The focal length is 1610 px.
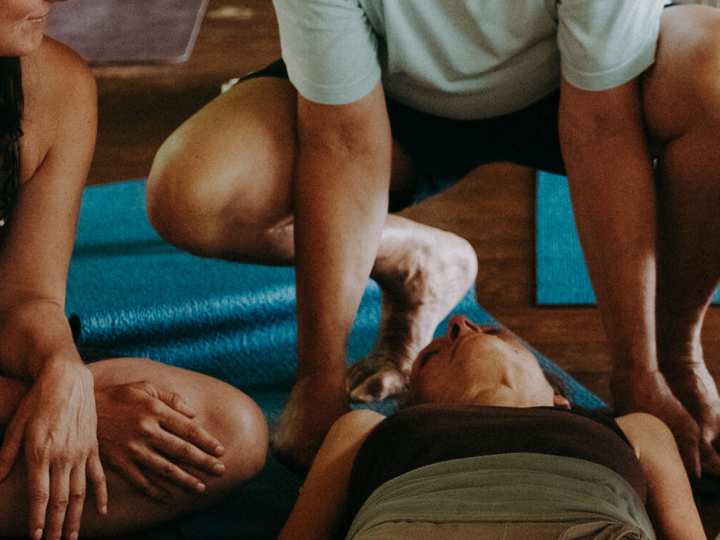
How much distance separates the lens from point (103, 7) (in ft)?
13.3

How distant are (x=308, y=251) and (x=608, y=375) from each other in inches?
18.9

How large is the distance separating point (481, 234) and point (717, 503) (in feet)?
2.94

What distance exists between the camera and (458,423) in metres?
1.71

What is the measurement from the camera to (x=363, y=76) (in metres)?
2.01

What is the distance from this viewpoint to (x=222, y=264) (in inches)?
103

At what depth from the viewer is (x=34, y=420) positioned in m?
1.80

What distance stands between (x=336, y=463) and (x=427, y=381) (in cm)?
16

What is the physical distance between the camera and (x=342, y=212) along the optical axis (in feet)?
6.71

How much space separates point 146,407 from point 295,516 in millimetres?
230

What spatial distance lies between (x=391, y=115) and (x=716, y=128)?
44cm

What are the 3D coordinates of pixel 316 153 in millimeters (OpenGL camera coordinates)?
(-54, 148, -2052)

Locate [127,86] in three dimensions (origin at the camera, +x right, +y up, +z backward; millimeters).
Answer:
(-495, 394, -3480)

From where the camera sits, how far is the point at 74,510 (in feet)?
6.00

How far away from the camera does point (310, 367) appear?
2062 millimetres

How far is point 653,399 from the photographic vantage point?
78.9 inches

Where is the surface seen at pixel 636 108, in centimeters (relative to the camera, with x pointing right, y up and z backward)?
(35, 20, -201)
